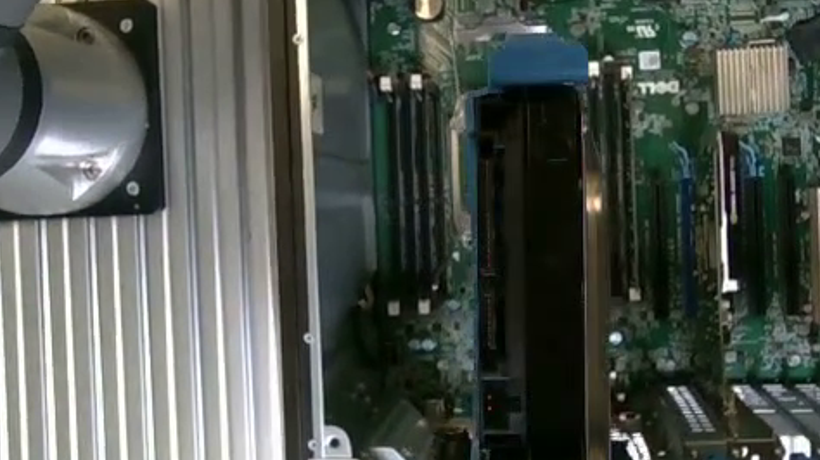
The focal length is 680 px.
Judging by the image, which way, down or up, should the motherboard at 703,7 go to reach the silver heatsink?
down
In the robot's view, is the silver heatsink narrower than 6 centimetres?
yes
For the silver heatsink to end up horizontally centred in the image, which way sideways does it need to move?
left
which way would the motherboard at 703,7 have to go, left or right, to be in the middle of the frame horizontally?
left
